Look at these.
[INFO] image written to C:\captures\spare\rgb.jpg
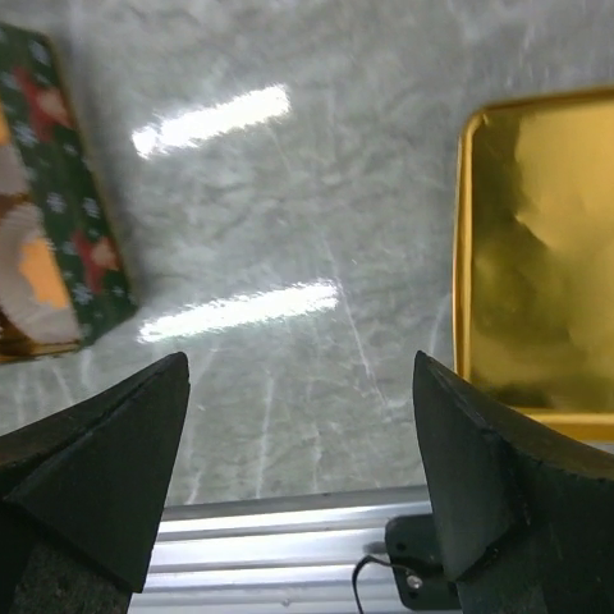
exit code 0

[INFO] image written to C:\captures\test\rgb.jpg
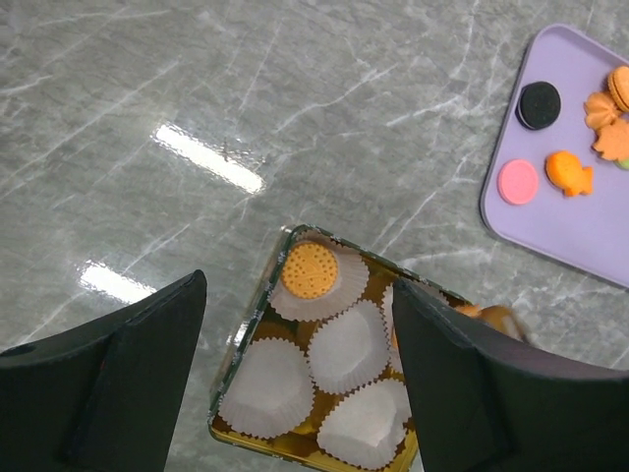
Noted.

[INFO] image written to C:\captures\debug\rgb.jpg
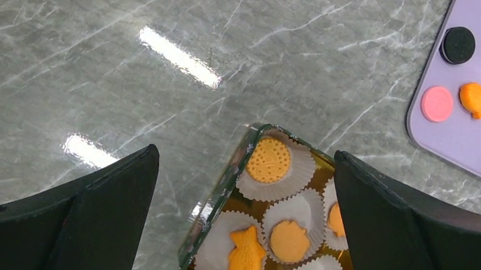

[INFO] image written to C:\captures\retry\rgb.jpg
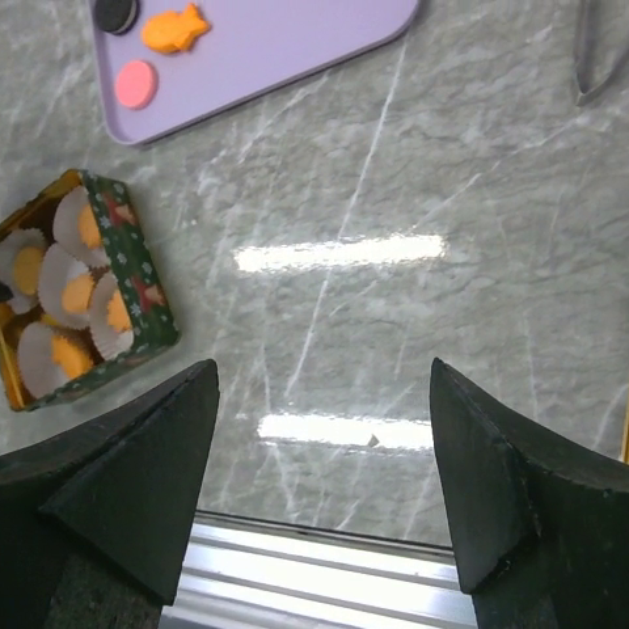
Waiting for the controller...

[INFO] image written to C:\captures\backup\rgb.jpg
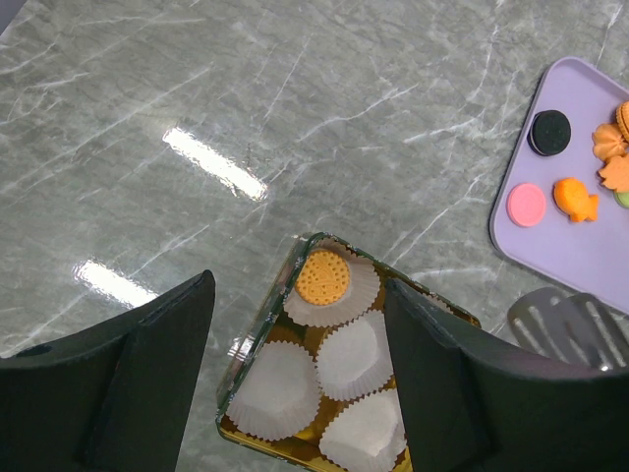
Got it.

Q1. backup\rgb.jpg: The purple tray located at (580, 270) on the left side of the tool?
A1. no

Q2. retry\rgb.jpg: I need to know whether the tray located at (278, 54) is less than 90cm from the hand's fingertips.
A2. yes

